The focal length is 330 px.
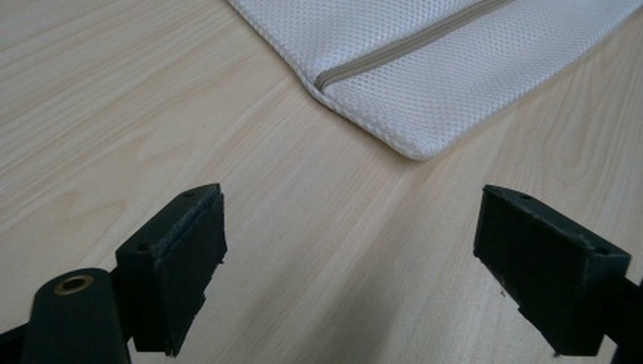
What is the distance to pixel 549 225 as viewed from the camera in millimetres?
72

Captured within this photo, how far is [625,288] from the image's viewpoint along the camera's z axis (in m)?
0.063

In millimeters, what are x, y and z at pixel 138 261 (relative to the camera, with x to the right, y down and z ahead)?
(-35, 15, 62)

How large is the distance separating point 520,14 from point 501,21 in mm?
24

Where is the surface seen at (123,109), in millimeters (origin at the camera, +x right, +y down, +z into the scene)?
(-104, -38, 172)

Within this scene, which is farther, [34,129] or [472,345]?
[34,129]

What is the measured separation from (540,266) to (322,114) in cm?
13.0

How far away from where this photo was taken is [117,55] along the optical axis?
0.633 feet

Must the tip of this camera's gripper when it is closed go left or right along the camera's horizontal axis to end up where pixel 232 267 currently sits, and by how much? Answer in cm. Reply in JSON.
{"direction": "left", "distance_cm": 4.6}

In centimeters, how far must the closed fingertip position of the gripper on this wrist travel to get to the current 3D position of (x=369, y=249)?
3.8

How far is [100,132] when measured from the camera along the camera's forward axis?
6.45 inches

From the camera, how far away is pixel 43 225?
138 mm

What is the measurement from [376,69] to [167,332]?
18.2 centimetres

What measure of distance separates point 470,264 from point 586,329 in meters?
0.076

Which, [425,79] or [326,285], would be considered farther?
[425,79]

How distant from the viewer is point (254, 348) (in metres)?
0.120

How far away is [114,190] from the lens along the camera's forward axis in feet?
0.486

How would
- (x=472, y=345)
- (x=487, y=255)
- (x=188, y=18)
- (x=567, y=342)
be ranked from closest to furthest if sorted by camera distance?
1. (x=567, y=342)
2. (x=487, y=255)
3. (x=472, y=345)
4. (x=188, y=18)

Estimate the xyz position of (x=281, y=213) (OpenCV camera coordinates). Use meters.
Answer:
(-0.018, 0.014, 0.148)

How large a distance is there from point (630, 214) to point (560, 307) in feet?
0.452

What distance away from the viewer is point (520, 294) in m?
0.080

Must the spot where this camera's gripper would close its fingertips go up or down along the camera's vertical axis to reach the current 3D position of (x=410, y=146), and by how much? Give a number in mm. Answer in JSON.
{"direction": "up", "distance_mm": 26}

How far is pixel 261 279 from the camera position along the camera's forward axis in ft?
0.435

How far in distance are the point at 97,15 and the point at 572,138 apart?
0.300 metres

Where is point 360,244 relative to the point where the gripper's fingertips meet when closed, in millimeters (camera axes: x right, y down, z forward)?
(7, 20, 30)

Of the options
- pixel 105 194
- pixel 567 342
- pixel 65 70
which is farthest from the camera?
pixel 65 70

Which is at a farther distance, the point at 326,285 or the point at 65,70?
the point at 65,70
